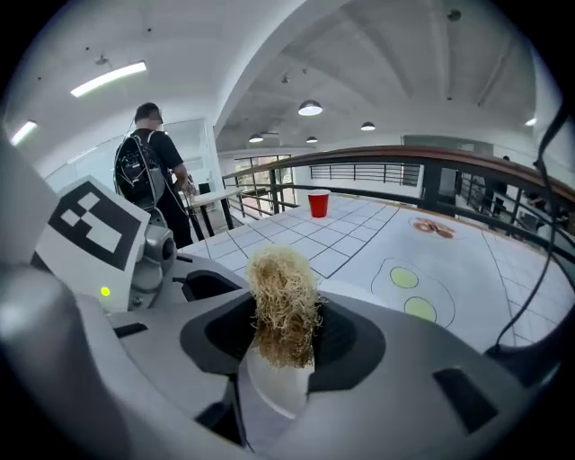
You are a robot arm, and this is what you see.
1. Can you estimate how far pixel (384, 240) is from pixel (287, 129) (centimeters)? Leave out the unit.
687.0
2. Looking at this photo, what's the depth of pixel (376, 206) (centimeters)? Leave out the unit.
45.4
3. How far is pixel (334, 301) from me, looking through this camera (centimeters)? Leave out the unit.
7.5
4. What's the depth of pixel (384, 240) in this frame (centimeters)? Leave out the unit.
25.5
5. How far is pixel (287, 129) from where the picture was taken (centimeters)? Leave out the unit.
548.1
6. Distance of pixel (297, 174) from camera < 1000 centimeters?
yes
